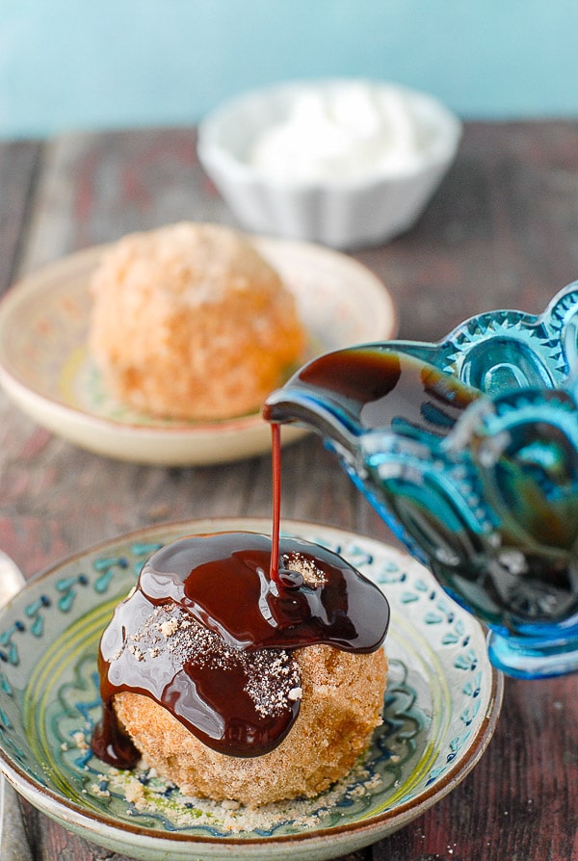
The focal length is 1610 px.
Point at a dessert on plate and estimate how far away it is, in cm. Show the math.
Location: (243, 667)
Edges: (104, 705), (384, 633)
Apparent span = √((384 − 104)² + (705 − 633)²) = 289 px
Real span ≈ 7.1 cm
Depth = focal length × real span / apparent span = 1610 × 7.1 / 289 = 39.6 cm
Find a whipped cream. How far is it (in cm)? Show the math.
Location: (342, 136)
Edges: (249, 151), (421, 124)
Apparent span = √((421 − 249)² + (151 − 124)²) = 174 px
Real span ≈ 8.2 cm
Depth = focal length × real span / apparent span = 1610 × 8.2 / 174 = 75.9 cm
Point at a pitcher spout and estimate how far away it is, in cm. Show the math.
Location: (369, 398)
Edges: (267, 398), (479, 396)
Apparent span = √((479 − 267)² + (398 − 396)²) = 212 px
Real span ≈ 4.7 cm
Depth = focal length × real span / apparent span = 1610 × 4.7 / 212 = 35.7 cm
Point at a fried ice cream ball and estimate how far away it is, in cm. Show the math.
Location: (297, 755)
Edges: (146, 765), (381, 705)
Apparent span = √((381 − 146)² + (765 − 705)²) = 243 px
Real span ≈ 6.0 cm
Depth = focal length × real span / apparent span = 1610 × 6.0 / 243 = 39.8 cm
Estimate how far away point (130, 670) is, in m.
0.398
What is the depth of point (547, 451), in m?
0.335
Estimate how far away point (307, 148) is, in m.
0.747
